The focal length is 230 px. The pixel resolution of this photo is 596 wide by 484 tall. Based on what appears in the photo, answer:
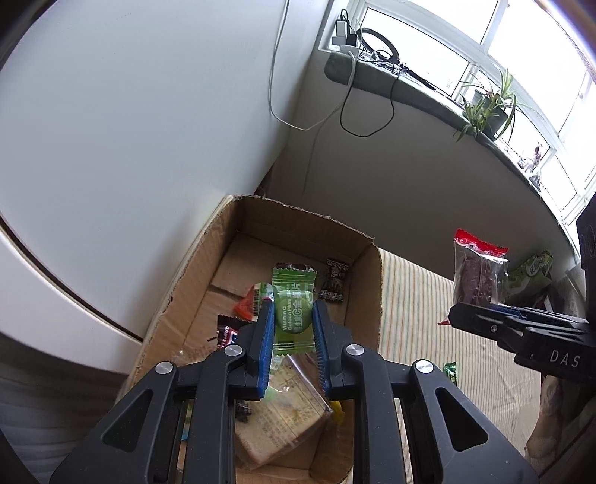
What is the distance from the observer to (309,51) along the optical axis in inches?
14.98

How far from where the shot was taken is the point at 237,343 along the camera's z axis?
8.5 cm

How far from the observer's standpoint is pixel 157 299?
0.691 feet

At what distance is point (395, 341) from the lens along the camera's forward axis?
9.64 inches

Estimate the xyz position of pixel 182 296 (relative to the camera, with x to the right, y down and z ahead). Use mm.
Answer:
(-95, 42, 175)

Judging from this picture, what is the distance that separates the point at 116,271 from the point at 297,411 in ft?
0.581

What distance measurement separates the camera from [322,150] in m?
0.610

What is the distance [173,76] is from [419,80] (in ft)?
3.808

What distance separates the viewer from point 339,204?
0.741 m

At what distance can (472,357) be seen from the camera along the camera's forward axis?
0.251 meters

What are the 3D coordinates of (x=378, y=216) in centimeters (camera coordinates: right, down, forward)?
(28.5, -10.5, 73.1)

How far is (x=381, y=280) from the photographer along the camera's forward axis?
214 millimetres

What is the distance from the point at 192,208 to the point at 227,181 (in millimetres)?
94

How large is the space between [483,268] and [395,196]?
58.9cm

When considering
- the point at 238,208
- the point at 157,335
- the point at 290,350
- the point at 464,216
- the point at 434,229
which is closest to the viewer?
the point at 290,350

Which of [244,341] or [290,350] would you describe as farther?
[290,350]

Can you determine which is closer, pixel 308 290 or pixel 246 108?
pixel 308 290
